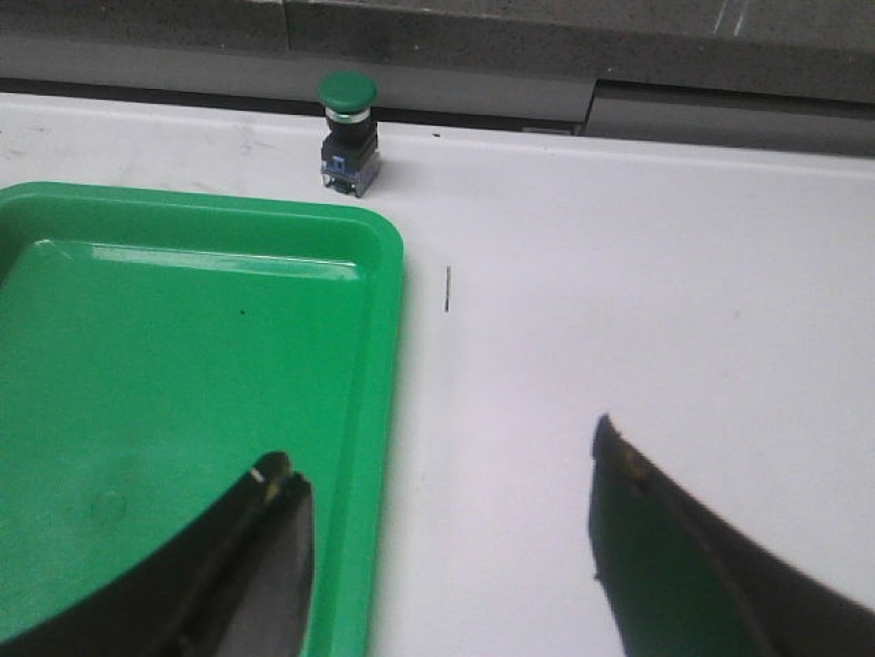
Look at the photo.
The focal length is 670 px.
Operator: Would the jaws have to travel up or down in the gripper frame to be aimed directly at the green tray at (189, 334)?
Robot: down
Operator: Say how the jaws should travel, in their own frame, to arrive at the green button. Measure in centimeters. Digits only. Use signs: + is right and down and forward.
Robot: [-5.9, -5.1, +34.8]
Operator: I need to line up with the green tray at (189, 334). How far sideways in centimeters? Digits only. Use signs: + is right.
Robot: -14.7
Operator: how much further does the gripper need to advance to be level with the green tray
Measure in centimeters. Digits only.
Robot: 26.4
